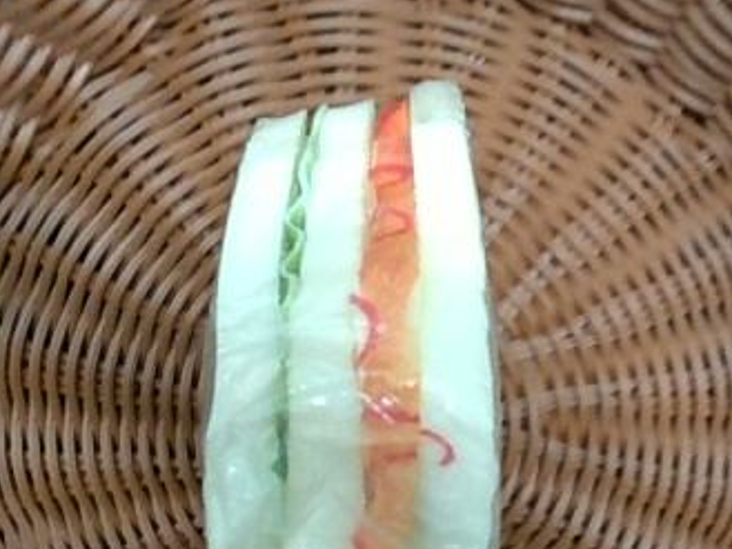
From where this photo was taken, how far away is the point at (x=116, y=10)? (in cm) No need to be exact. 21 centimetres
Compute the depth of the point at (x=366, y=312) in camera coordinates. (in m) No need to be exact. 0.14 metres
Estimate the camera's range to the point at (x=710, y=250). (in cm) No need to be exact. 21 centimetres
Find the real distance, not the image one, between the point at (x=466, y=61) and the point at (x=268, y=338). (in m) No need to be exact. 0.11 metres
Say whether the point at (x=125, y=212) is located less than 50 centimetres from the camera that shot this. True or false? True
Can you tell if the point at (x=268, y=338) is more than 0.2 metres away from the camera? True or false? False
